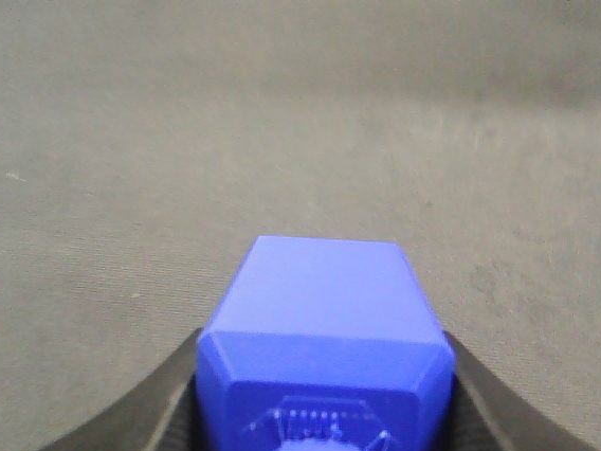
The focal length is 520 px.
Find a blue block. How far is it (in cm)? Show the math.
Position in the image: (323, 375)
Edges: (197, 372), (452, 372)
Apparent size = 452 − 197 = 255 px
Actual size ≈ 4.5 cm
Distance = focal length × actual size / apparent size = 520 × 4.5 / 255 = 9.2 cm
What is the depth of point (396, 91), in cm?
54.6
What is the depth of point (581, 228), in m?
0.447
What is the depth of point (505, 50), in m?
0.585
